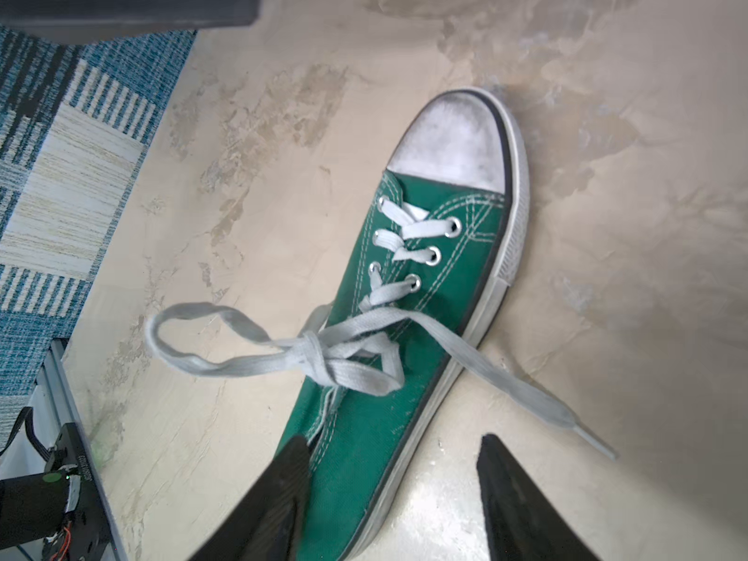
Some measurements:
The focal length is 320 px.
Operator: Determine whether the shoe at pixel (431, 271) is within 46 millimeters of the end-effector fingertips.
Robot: Nope
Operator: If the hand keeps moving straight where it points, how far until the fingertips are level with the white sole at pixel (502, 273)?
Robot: 78 millimeters
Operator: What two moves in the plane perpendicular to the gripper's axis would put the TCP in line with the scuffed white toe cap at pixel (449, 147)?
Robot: 31 millimeters to the right / 70 millimeters up
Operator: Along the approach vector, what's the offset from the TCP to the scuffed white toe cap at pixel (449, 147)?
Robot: 112 millimeters
